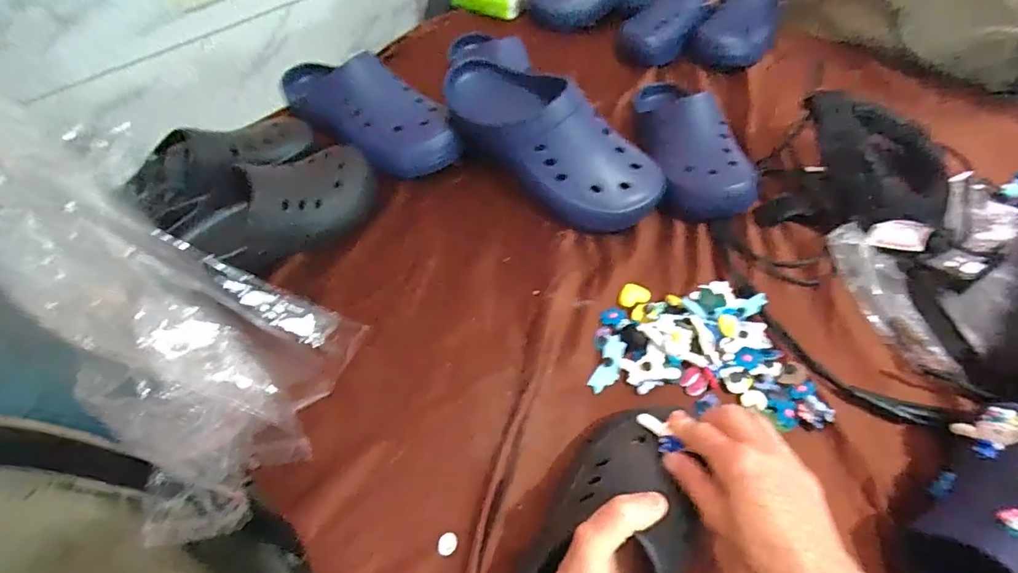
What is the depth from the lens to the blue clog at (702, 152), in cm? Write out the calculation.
Opposite edges: (663, 82), (723, 218)
True span parallel to the image plane ≈ 19.2 cm
Span in pixels = sqrt((723 - 663)^2 + (218 - 82)^2) = 149 px
Focal length ≈ 470 px
Depth = focal length * true span / span in pixels = 470 * 19.2 / 149 = 60.6 cm
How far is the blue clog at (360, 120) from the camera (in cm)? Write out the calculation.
Opposite edges: (300, 64), (453, 164)
True span parallel to the image plane ≈ 25.3 cm
Span in pixels = sqrt((453 - 300)^2 + (164 - 64)^2) = 183 px
Depth = focal length * true span / span in pixels = 470 * 25.3 / 183 = 65.0 cm
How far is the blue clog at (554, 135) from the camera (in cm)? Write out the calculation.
Opposite edges: (456, 64), (646, 216)
True span parallel to the image plane ≈ 28.8 cm
Span in pixels = sqrt((646 - 456)^2 + (216 - 64)^2) = 243 px
Depth = focal length * true span / span in pixels = 470 * 28.8 / 243 = 55.7 cm
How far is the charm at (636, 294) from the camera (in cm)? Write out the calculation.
Opposite edges: (618, 296), (651, 296)
True span parallel to the image plane ≈ 3.7 cm
Span in pixels = 651 - 618 = 33 px
Depth = focal length * true span / span in pixels = 470 * 3.7 / 33 = 52.7 cm
